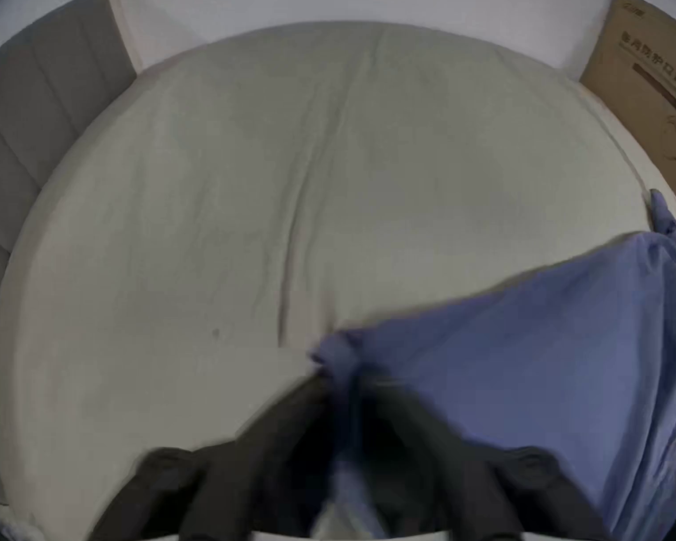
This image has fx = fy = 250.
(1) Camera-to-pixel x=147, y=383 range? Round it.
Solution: 10 cm
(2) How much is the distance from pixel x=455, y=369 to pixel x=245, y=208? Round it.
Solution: 17 cm
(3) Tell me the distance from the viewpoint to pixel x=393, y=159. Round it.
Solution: 16 cm
